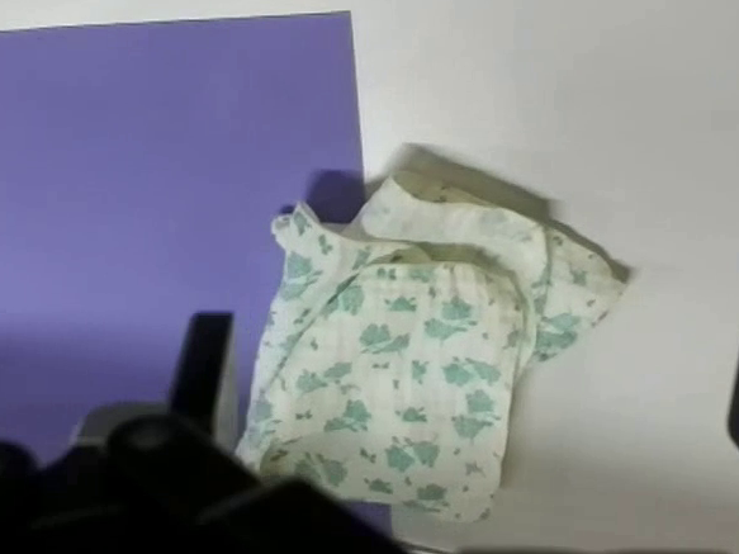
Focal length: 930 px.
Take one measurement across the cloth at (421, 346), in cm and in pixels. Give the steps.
True span ~ 16.2 cm
Edges: (379, 501), (464, 193)
Span in the image = sqrt((464 - 379)**2 + (501 - 193)**2) = 320 px
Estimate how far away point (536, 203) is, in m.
0.434
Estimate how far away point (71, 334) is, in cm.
48.8
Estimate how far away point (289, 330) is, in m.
0.440
